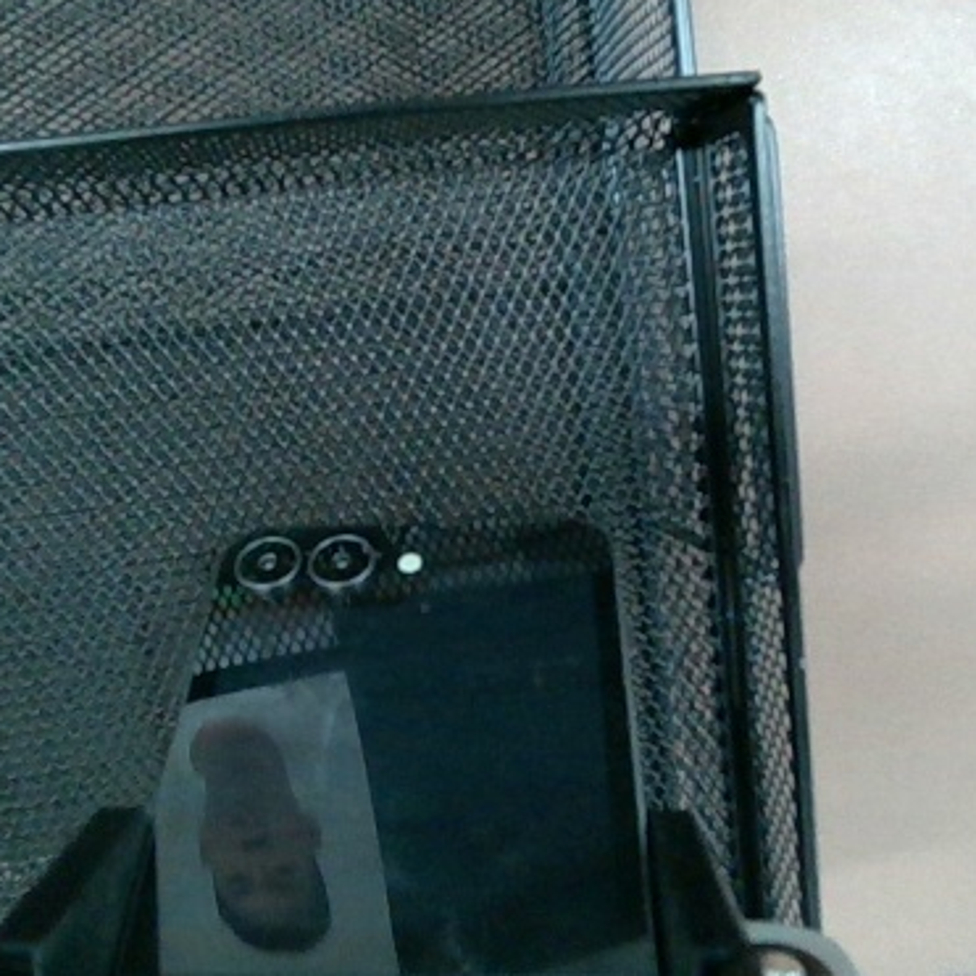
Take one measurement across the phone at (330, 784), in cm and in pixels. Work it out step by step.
True span ≈ 7.4 cm
Edge pixels: (161, 787), (637, 780)
Span in the image = √((637 - 161)² + (787 - 780)²) = 476 px
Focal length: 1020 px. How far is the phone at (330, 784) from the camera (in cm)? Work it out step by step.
Distance from the camera = focal length × true span / span in the image = 1020 × 7.4 / 476 = 15.9 cm
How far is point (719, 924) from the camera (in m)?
0.119
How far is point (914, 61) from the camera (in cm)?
31.9
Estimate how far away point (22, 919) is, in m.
0.120
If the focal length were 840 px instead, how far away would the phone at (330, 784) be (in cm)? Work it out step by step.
Distance from the camera = focal length × true span / span in the image = 840 × 7.4 / 476 = 13.1 cm
